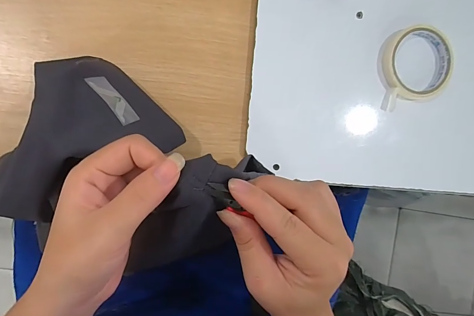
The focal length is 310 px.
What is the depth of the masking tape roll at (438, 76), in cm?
39.3
